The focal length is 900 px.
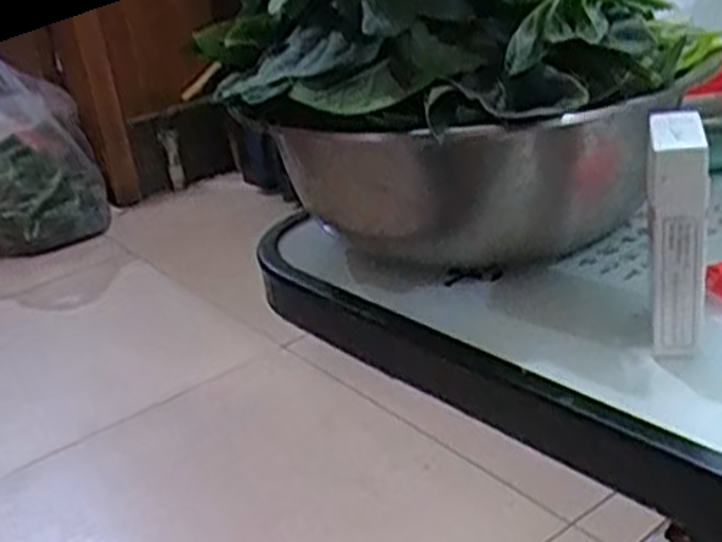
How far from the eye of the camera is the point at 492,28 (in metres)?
0.45

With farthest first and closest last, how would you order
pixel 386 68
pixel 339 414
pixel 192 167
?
1. pixel 192 167
2. pixel 339 414
3. pixel 386 68

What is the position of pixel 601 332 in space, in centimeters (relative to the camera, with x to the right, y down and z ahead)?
(11.7, 3.0, 43.4)

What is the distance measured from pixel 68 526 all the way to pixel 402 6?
87.2cm

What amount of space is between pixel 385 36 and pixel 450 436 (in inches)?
31.22

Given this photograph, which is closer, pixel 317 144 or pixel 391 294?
pixel 317 144

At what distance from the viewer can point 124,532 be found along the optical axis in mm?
1073

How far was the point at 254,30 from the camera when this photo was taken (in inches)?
19.39

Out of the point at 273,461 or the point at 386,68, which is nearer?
the point at 386,68

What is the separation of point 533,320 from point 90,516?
2.626ft

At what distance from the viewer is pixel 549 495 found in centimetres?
103.2

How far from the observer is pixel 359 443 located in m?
1.16

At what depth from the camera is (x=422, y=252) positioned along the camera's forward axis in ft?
1.66

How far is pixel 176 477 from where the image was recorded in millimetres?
1157

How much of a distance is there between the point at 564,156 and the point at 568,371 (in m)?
0.12

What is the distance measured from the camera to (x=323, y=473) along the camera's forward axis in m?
1.14

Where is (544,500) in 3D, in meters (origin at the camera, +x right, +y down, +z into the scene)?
(0.211, 0.265, 1.031)

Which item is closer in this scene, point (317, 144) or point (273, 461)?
point (317, 144)

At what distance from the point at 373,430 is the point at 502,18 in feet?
2.63

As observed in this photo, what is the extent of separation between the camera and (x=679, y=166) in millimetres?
366

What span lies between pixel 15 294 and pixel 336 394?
84.6 cm

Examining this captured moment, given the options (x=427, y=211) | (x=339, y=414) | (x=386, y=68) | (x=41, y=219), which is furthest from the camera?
(x=41, y=219)

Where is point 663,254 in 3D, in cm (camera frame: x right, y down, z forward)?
(13.0, -0.7, 38.3)
